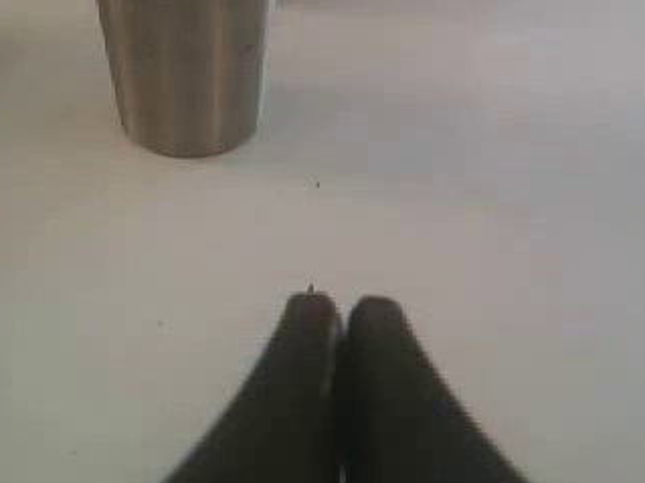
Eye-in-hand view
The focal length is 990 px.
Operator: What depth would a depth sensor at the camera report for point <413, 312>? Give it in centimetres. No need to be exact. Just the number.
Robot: 35
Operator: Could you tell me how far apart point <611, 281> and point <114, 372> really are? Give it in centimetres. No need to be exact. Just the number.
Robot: 18
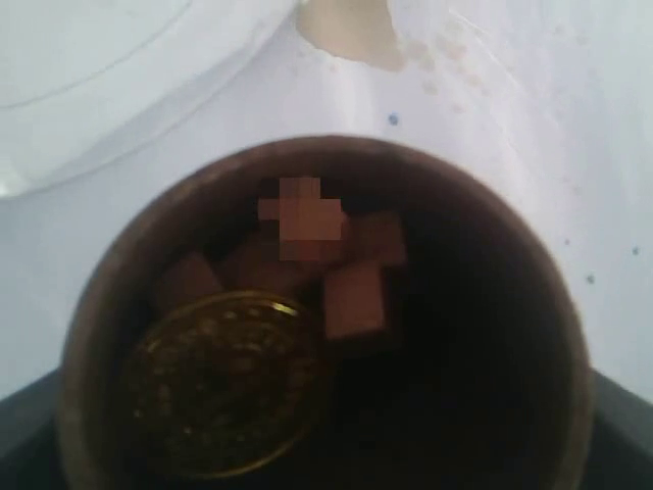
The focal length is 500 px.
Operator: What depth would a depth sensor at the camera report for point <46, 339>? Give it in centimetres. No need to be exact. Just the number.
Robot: 40
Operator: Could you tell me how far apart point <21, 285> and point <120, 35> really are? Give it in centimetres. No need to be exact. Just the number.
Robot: 22
